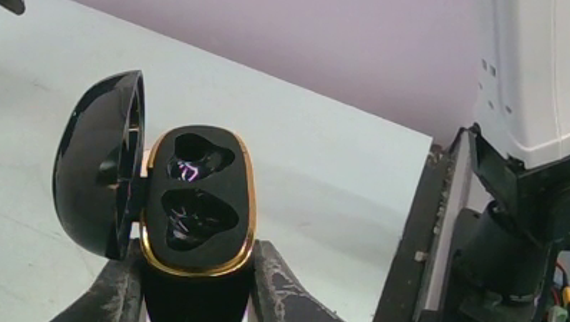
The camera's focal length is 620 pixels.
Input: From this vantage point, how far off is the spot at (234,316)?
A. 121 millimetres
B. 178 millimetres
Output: A. 121 millimetres
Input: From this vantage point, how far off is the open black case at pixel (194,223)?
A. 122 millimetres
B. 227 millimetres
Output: A. 122 millimetres
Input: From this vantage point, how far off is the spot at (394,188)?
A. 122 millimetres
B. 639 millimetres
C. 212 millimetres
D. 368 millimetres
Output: B. 639 millimetres
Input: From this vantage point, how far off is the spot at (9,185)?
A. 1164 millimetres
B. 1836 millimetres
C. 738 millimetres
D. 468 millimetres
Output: D. 468 millimetres
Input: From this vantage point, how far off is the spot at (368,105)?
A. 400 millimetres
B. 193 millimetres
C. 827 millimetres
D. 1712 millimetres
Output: C. 827 millimetres
